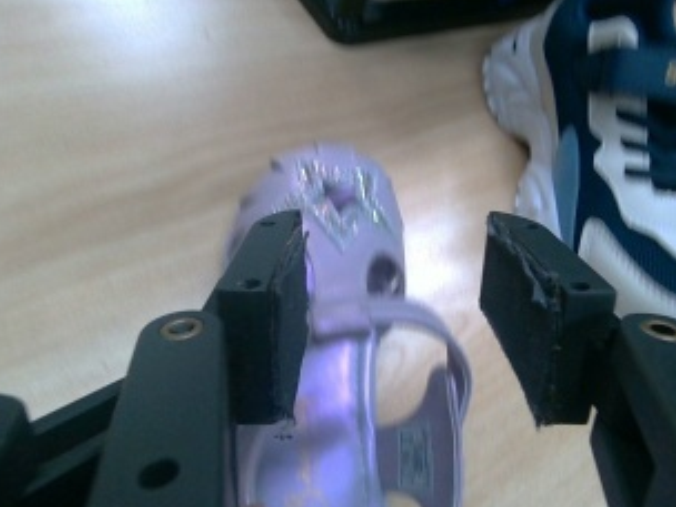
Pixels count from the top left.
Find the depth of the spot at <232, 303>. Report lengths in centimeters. approx. 8.0 cm
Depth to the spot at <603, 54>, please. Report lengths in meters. approx. 0.210 m
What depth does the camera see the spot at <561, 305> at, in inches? approx. 3.0 in
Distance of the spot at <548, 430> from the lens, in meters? approx. 0.199 m
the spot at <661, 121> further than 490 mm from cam no
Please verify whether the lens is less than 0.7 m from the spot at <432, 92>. yes
